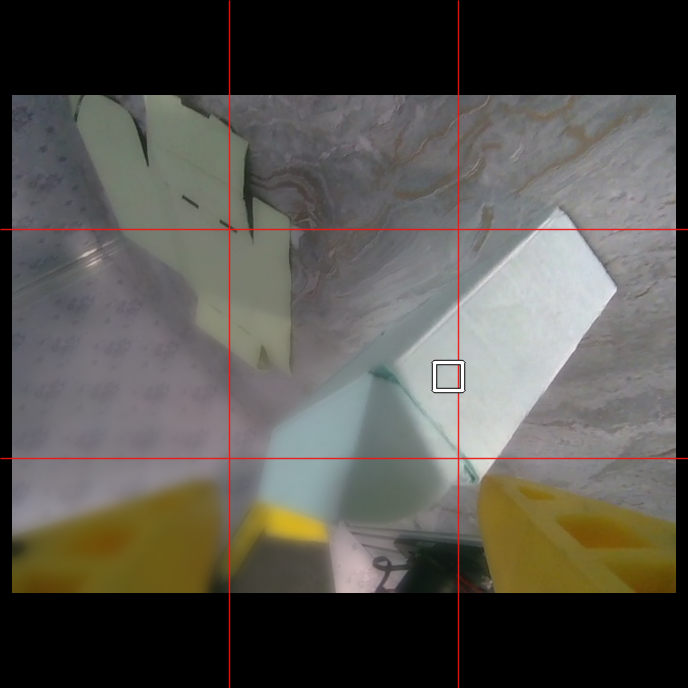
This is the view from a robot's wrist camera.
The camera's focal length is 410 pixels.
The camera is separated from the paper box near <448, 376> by 4.3 inches.
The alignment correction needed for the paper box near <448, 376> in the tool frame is 1.1 inches right and 0.7 inches up.
